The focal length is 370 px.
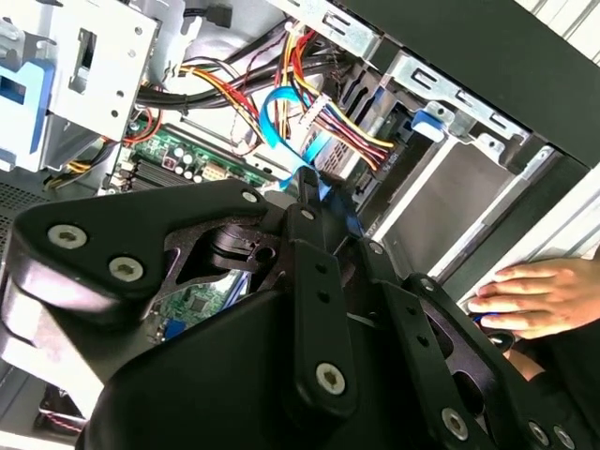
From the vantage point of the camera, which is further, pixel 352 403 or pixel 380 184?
pixel 380 184

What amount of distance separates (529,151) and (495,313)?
0.329 m

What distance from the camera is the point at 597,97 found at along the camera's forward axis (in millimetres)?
173

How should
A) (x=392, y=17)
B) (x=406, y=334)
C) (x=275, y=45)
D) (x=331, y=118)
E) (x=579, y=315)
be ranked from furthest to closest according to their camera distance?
(x=579, y=315) → (x=275, y=45) → (x=331, y=118) → (x=392, y=17) → (x=406, y=334)

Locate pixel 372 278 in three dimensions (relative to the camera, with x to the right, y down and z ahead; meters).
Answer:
(0.022, 0.016, 0.109)

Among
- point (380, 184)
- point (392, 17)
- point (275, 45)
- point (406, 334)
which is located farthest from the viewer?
point (275, 45)

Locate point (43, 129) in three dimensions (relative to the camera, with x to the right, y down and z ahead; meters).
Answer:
(-0.127, -0.046, 0.182)

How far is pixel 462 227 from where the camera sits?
25.3 centimetres

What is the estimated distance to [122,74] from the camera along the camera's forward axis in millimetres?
169

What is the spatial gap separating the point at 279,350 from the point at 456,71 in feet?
0.491

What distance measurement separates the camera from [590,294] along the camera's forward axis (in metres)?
0.432

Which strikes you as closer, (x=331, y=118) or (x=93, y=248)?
(x=93, y=248)

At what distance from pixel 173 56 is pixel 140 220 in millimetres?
221

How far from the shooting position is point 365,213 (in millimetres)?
224

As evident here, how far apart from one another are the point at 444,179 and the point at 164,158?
24.7 centimetres

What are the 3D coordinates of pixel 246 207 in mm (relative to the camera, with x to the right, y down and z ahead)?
(-15, -4, 107)

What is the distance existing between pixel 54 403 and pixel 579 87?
44.2cm

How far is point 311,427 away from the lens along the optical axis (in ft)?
0.199

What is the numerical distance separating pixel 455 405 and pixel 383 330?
2.4 centimetres

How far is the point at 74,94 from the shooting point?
0.566 feet

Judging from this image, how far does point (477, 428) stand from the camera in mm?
69

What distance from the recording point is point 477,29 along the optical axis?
0.511ft

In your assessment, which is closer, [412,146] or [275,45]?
[412,146]
